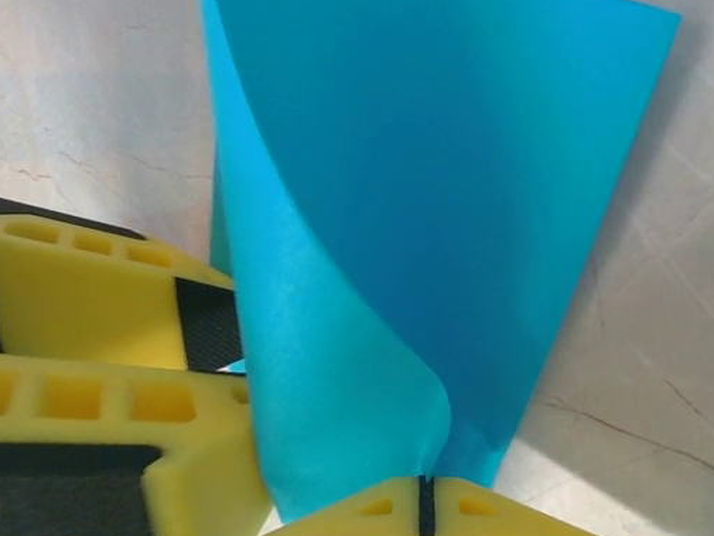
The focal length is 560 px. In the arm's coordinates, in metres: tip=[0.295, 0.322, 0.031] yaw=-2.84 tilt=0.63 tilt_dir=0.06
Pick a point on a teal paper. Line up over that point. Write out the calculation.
Teal paper: at (427, 118)
Spot straight below the gripper: (469, 467)
Error right in the picture ≈ -0.005 m
Error up in the picture ≈ 0.062 m
Picture right, in the arm's axes = (cos(yaw), sin(yaw)) = (cos(-2.84), sin(-2.84)) = (-0.955, -0.297)
Picture up, in the arm's axes = (-sin(yaw), cos(yaw)) = (0.297, -0.955)
Move = error right × picture right + error up × picture up = -0.005 × (-0.955, -0.297) + 0.062 × (0.297, -0.955) = (0.023, -0.058) m
Goal = tip + move = (0.295, 0.322) + (0.023, -0.058) = (0.318, 0.264) m
Distance to move = √(0.023² + (-0.058)²) = 0.062 m
Already lined up (within 0.02 m)? 0.062 ≥ 0.02, so no
